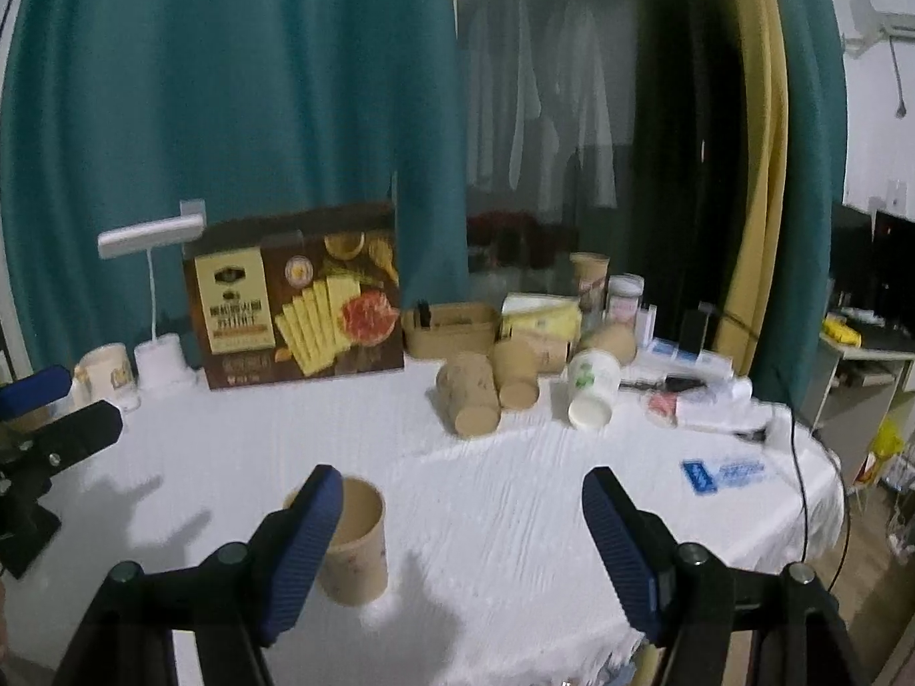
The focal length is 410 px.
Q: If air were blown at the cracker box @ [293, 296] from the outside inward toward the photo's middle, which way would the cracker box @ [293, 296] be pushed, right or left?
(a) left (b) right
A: (b) right
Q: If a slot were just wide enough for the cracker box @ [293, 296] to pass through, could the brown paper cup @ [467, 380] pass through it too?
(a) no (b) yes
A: (b) yes
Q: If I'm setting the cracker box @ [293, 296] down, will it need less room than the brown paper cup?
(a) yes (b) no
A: (b) no
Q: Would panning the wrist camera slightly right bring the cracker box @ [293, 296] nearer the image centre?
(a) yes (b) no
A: (b) no
